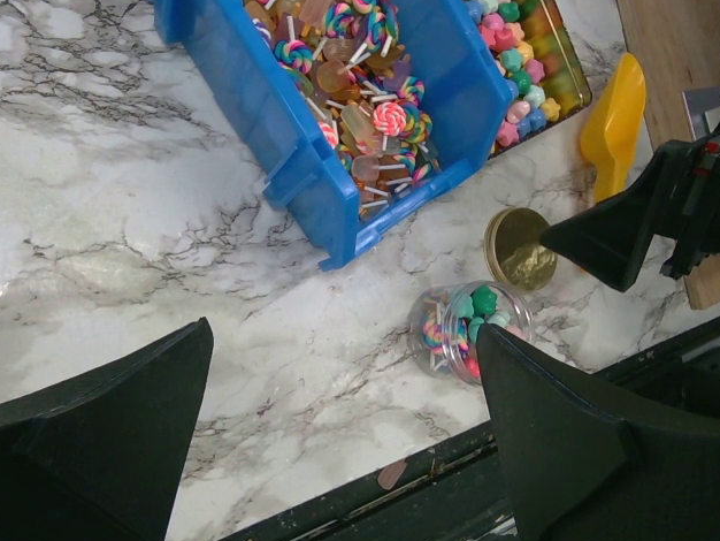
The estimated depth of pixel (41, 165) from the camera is 282 mm.
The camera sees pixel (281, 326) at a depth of 335 mm.
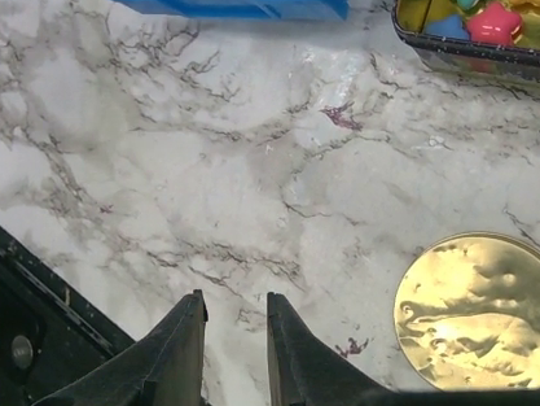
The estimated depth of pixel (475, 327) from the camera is 246 mm.
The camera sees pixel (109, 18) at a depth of 402 mm.
